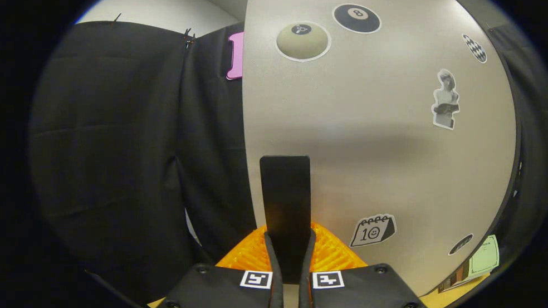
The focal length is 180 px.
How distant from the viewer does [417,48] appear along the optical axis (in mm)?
95

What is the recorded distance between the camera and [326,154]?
0.136 m

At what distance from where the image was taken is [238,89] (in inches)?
20.23

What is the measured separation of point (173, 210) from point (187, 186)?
11.6 centimetres

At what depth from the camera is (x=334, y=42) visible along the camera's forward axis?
12.0cm

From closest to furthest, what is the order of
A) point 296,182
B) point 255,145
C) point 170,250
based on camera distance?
point 296,182 < point 255,145 < point 170,250

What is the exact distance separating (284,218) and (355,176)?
6.9 centimetres

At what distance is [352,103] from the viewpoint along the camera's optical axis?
0.125 meters

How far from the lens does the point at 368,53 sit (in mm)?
113

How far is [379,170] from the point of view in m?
0.126

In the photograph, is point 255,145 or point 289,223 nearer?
point 289,223

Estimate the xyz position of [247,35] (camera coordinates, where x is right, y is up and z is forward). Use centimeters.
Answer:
(-3.0, 13.0, 13.7)

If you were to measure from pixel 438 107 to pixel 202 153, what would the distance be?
0.591 meters

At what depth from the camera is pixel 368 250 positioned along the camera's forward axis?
0.453 ft

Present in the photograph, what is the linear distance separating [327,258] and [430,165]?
12.4cm

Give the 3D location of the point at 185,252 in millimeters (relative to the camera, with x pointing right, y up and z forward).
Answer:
(-330, -403, 491)

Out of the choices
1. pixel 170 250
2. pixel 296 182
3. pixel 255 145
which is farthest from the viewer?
pixel 170 250

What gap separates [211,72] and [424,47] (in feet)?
1.950

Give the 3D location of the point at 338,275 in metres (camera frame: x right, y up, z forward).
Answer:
(0.030, -0.070, 0.065)

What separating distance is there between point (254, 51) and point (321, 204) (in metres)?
0.167

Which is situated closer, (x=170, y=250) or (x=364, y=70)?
(x=364, y=70)

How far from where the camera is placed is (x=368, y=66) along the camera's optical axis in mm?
115
